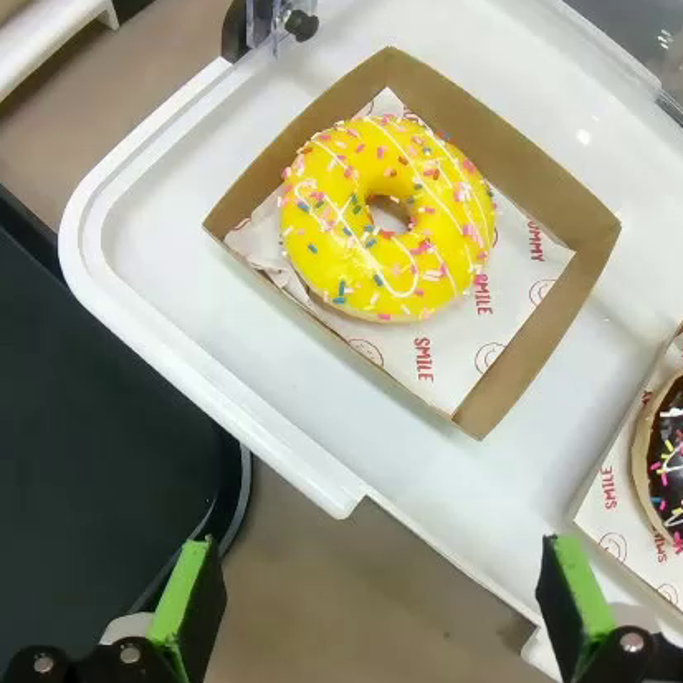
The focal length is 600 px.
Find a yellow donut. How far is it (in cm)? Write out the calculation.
Position in the image: (377, 275)
Edge pixels: (308, 143), (459, 293)
Size in pixels = sqrt((459 - 308)^2 + (293 - 143)^2) = 213 px
Physical size: about 9.0 cm
Distance = focal length * physical size / size in pixels = 600 * 9.0 / 213 = 25.4 cm
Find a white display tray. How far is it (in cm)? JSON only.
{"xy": [237, 349], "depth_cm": 25.1}
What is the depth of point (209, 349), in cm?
24.8
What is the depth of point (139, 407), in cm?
24.8
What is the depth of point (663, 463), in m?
0.239
